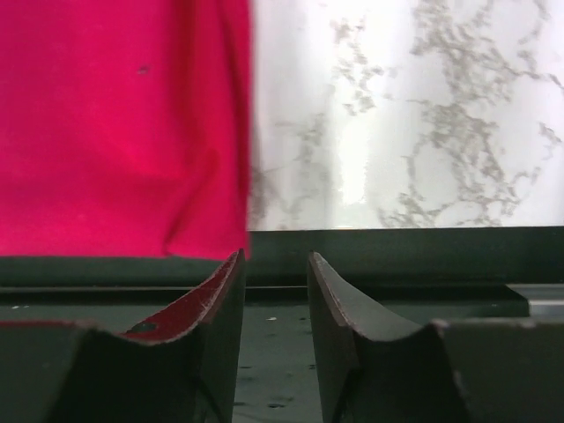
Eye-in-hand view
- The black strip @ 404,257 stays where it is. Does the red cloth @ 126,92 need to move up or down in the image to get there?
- Down.
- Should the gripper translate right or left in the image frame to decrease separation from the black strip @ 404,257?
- Right.
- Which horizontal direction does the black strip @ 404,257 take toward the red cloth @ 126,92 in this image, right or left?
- Left.
